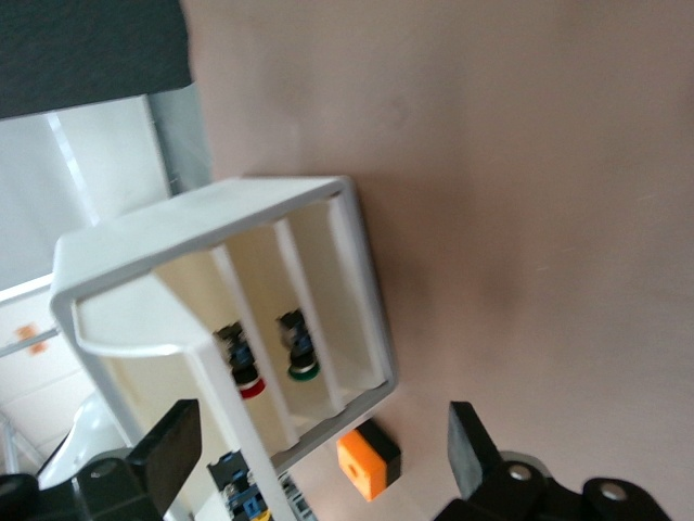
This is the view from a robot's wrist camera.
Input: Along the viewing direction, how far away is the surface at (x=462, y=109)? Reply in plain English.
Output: The estimated depth of the surface at (x=462, y=109) from the camera is 307mm.
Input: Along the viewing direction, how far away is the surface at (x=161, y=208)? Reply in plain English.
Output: The estimated depth of the surface at (x=161, y=208) from the camera is 559mm.
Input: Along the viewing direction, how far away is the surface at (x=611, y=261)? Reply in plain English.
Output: The estimated depth of the surface at (x=611, y=261) from the camera is 259mm.
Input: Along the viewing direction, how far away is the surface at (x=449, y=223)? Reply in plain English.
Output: The estimated depth of the surface at (x=449, y=223) from the camera is 362mm.
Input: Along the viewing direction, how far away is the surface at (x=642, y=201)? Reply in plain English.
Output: The estimated depth of the surface at (x=642, y=201) from the camera is 233mm.
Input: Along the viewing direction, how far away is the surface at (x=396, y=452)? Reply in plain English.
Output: The estimated depth of the surface at (x=396, y=452) from the camera is 618mm.
